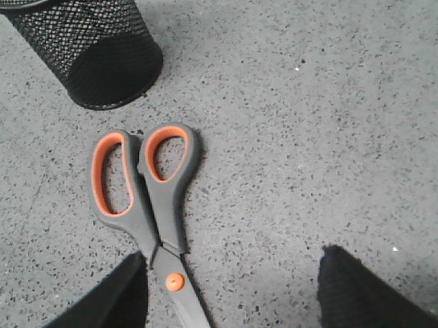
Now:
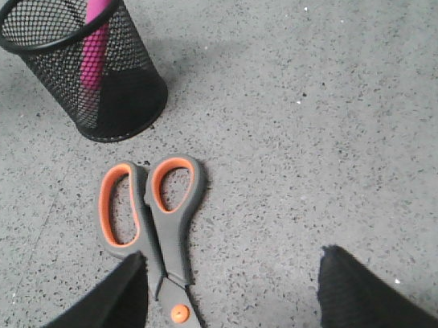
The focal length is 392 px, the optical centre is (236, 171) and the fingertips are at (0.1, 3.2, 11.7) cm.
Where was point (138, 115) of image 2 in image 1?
[132, 83]
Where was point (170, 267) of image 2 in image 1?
[164, 236]
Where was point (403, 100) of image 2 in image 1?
[405, 66]
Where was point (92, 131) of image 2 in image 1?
[83, 98]
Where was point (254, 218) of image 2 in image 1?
[250, 187]
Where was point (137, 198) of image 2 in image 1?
[130, 167]
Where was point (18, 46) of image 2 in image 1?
[4, 6]
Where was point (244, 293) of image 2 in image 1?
[240, 262]
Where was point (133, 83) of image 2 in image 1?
[126, 49]
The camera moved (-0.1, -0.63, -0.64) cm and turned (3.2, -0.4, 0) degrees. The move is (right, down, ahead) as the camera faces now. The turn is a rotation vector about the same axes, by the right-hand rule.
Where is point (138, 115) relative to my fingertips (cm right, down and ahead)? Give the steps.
Match in image 1: (132, 83)
Lens distortion: small
Corrected for the turn = (132, 83) rotated by (-3.2, 0.4, 0) degrees = (136, 106)
Disparity in y = 106 - 115 = -9 px, too small to triangulate
Depth by eye ≈ 31.0 cm
Right of the camera = (x - centre x) × depth / focal length = (138 - 236) × 31.0 / 392 = -7.8 cm
Down from the camera = (y - centre y) × depth / focal length = (115 - 171) × 31.0 / 392 = -4.4 cm
Offset = (right, down, depth) - fingertips = (-7.8, -4.4, 31.0) - (0.1, 3.2, 11.7) = (-7.9, -7.6, 19.3) cm
Between the fingers? no
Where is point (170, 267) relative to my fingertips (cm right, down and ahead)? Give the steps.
Match in image 1: (164, 236)
Lens distortion: small
Corrected for the turn = (164, 236) rotated by (-3.2, 0.4, 0) degrees = (166, 259)
Disparity in y = 259 - 267 = -8 px, too small to triangulate
Depth by eye ≈ 23.7 cm
Right of the camera = (x - centre x) × depth / focal length = (170 - 236) × 23.7 / 392 = -4.0 cm
Down from the camera = (y - centre y) × depth / focal length = (267 - 171) × 23.7 / 392 = 5.8 cm
Offset = (right, down, depth) - fingertips = (-4.0, 5.8, 23.7) - (0.1, 3.2, 11.7) = (-4.1, 2.6, 12.0) cm
Between the fingers? no
